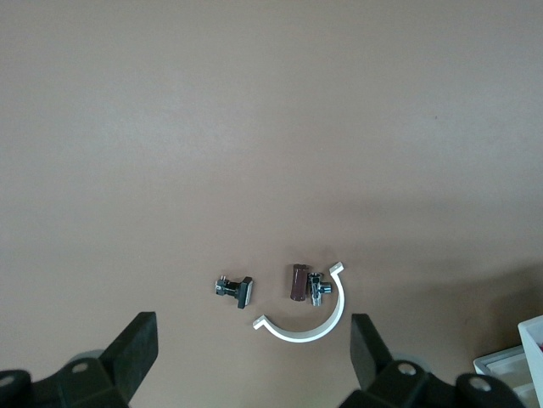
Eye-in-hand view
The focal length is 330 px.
measured depth of the spot at (x=126, y=109) ... 57.6 centimetres
the spot at (x=416, y=75) camera range ... 56.2 centimetres
the spot at (x=477, y=338) distance from lens ... 62.8 centimetres
